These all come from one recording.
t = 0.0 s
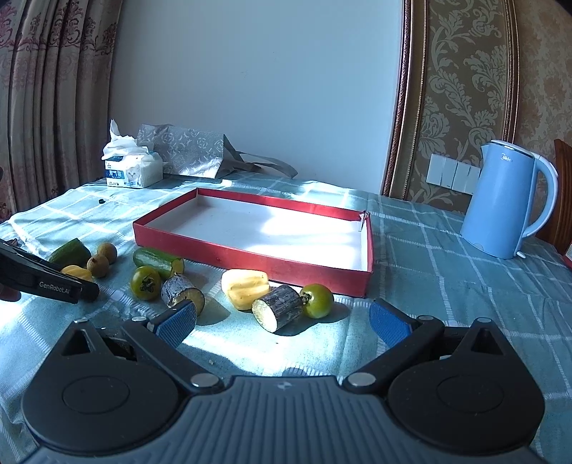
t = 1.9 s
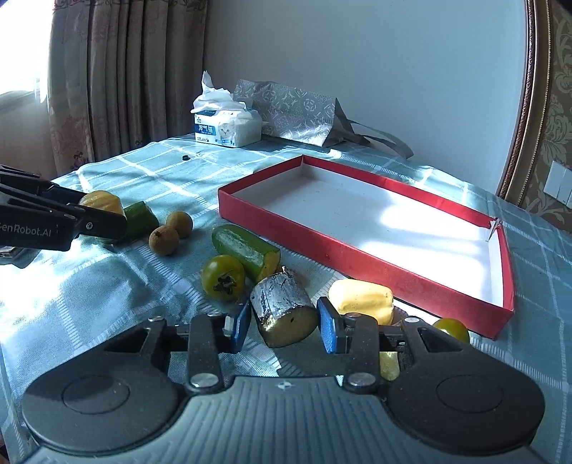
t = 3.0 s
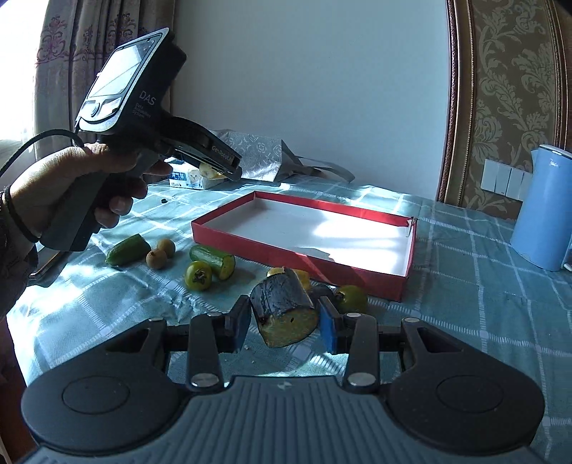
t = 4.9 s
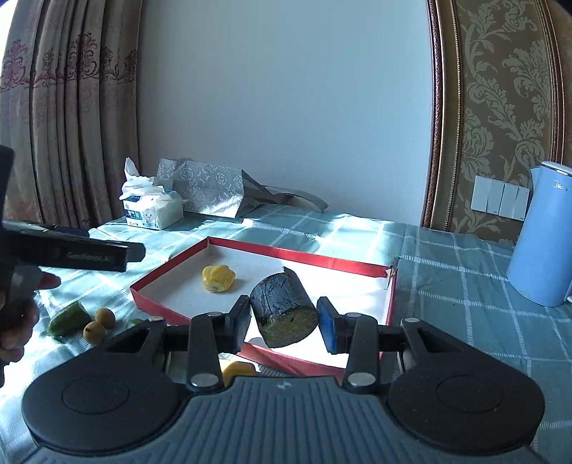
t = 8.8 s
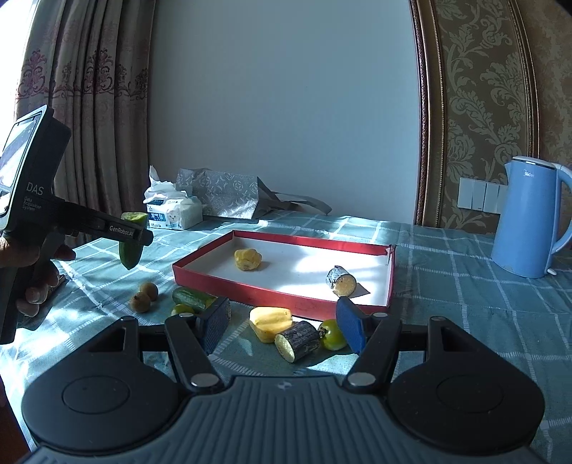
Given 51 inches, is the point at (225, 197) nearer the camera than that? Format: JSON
{"value": true}

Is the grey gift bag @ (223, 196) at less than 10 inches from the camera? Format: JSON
{"value": false}

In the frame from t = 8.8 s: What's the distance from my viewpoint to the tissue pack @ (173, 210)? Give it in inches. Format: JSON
{"value_in": 25.0}

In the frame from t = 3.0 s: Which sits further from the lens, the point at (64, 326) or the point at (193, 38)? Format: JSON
{"value": "point at (193, 38)"}

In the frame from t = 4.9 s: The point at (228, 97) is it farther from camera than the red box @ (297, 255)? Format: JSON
{"value": true}

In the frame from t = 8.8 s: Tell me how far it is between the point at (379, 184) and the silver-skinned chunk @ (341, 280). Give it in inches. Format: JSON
{"value_in": 22.6}

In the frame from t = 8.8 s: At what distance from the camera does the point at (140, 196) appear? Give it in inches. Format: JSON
{"value_in": 48.1}

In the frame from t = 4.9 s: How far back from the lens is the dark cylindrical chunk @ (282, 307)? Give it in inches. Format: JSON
{"value_in": 4.7}

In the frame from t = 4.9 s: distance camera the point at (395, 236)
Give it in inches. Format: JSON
{"value_in": 21.0}

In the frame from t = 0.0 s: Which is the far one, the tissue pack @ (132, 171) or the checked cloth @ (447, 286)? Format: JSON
{"value": "tissue pack"}

